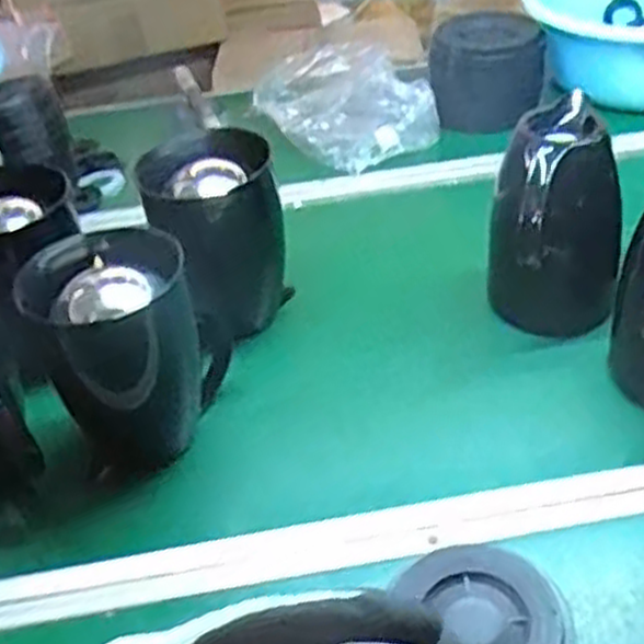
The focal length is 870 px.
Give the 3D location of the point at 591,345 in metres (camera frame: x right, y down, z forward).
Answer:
(0.263, 0.023, 0.840)

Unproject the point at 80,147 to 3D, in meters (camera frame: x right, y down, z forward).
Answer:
(-0.337, -0.245, 1.233)

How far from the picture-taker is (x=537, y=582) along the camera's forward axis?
0.56m

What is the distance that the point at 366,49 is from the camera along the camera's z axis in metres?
1.28

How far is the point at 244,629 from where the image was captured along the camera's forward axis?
0.27 metres

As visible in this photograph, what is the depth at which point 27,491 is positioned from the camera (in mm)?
784

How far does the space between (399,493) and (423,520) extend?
0.272ft

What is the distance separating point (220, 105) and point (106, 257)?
62.6 centimetres

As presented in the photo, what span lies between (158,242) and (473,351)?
1.121 feet

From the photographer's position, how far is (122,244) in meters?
0.73

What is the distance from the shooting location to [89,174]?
116.5 centimetres

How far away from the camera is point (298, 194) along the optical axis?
44.01 inches

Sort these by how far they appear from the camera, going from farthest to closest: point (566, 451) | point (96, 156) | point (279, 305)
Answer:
point (96, 156), point (279, 305), point (566, 451)

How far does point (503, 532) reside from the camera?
0.68 meters

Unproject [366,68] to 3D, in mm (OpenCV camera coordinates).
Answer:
(62, -355, 1213)

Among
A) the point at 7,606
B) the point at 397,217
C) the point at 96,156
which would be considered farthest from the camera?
the point at 96,156

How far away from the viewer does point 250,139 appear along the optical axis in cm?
81.6

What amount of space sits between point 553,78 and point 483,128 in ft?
0.39

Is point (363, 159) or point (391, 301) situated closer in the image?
point (391, 301)

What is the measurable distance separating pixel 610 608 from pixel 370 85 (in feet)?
2.60

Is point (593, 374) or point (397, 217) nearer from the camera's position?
point (593, 374)

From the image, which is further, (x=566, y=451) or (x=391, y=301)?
(x=391, y=301)

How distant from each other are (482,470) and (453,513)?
92mm
